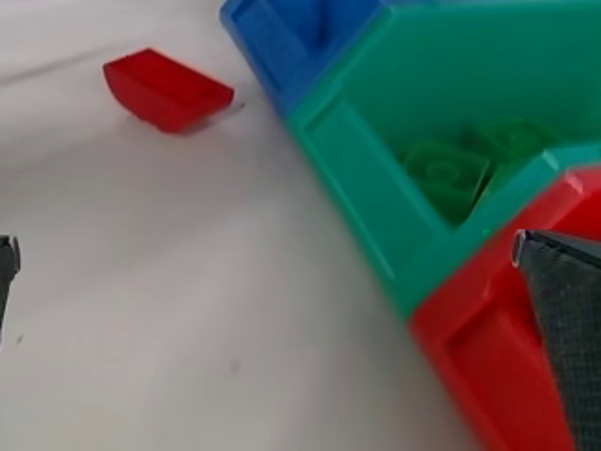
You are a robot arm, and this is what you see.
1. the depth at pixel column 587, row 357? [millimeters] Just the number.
89
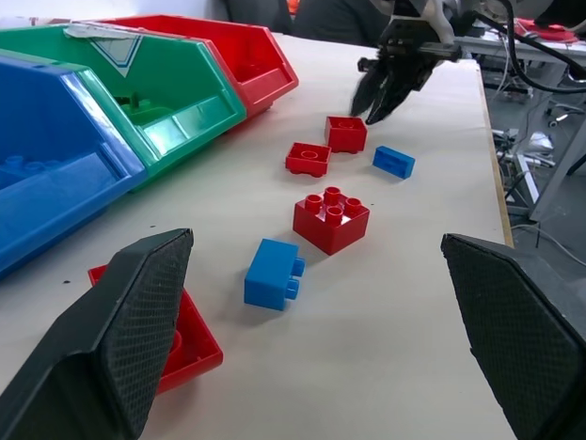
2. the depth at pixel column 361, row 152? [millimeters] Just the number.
326
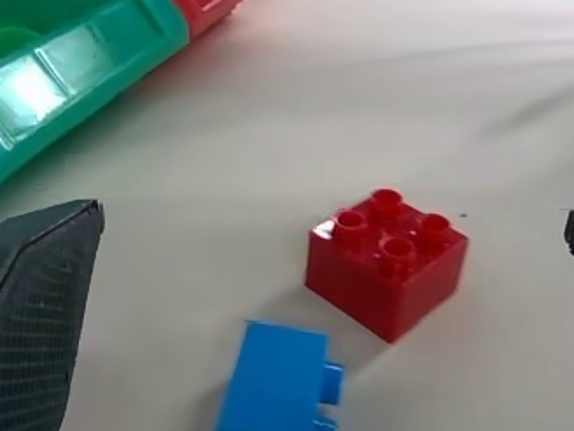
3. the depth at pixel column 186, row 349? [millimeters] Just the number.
172
